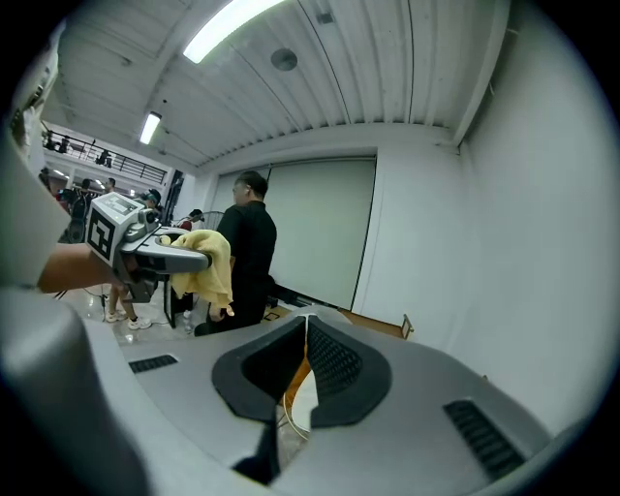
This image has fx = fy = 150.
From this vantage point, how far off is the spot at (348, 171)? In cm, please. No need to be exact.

187

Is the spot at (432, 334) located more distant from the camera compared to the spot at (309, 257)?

Nope

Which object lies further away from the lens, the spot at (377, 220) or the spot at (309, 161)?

spot at (309, 161)

